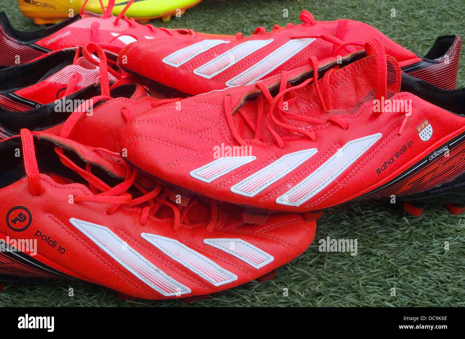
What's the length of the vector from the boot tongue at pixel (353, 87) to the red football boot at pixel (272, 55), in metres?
Approx. 0.077 m.
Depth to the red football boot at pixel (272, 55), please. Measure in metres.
Approx. 0.447 m.
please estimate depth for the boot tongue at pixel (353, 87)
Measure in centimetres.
Approx. 40.4 cm.
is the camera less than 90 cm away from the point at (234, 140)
Yes.
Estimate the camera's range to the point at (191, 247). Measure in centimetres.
Approx. 36.3 cm.
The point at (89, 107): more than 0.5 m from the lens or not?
No.
